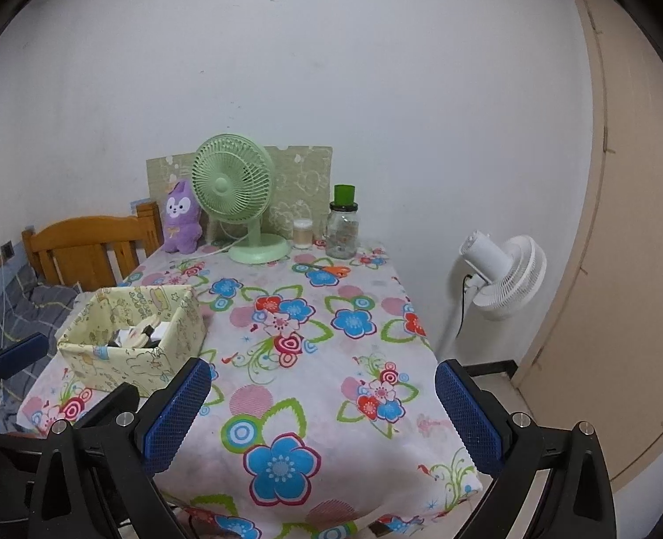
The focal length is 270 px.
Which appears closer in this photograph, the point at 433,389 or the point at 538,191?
the point at 433,389

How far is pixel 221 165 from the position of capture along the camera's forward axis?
1.688 ft

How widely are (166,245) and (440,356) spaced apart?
114.4 cm

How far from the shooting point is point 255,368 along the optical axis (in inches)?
14.28

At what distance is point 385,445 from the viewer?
0.262 metres

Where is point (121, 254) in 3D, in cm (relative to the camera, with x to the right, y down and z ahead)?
(-76.2, -6.7, 77.0)

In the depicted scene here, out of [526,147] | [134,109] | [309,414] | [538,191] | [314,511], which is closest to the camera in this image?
[314,511]

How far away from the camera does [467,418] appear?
7.6 cm

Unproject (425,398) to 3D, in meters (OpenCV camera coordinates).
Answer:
(0.131, 0.174, 0.325)

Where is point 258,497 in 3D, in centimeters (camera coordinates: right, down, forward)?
(-7.3, 23.0, 19.5)

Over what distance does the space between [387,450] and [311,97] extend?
78.7cm

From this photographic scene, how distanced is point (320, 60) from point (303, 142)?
25.3cm

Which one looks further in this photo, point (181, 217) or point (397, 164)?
point (397, 164)

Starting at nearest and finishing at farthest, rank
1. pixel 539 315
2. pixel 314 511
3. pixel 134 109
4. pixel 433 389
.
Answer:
1. pixel 314 511
2. pixel 433 389
3. pixel 134 109
4. pixel 539 315

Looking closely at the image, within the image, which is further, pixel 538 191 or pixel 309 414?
pixel 538 191

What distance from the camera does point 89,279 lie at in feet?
2.627

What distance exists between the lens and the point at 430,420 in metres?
0.292

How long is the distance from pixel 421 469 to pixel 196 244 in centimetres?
76.2

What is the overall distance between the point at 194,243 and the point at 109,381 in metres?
0.517

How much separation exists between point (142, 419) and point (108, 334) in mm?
441

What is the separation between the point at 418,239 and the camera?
84.2 cm

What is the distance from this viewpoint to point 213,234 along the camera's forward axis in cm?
80.3

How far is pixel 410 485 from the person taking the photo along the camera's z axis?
0.698 ft
